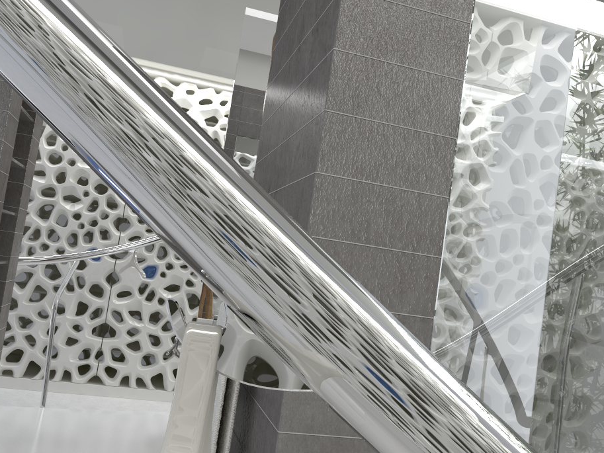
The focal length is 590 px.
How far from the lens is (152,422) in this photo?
4.34 metres

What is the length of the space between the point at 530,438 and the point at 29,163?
9.48 feet

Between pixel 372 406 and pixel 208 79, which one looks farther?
pixel 208 79

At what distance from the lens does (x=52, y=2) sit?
31cm

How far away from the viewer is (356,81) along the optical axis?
125 cm

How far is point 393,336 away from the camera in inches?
11.9

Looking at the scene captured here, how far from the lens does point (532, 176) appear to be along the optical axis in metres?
1.36

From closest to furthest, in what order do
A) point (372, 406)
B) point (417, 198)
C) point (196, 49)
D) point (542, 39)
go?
point (372, 406), point (417, 198), point (542, 39), point (196, 49)

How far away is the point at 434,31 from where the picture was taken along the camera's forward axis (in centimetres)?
130

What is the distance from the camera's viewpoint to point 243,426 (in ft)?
4.94

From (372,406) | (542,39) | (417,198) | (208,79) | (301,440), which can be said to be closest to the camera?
(372,406)

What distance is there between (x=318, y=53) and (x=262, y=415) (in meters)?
0.84

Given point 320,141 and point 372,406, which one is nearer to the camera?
point 372,406

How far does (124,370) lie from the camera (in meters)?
5.53

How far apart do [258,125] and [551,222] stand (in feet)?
8.31

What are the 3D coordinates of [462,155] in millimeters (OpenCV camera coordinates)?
(358, -158, 1311)

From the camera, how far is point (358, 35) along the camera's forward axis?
1256 millimetres

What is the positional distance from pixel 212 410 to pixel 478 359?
1099 millimetres

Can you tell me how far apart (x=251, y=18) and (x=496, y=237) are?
9.22ft

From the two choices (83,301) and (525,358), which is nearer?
(525,358)

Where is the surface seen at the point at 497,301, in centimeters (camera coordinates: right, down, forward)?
(44, 17, 132)

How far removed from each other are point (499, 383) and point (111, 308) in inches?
189

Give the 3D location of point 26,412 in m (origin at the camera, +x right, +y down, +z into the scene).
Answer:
(-1.95, 1.32, 4.13)
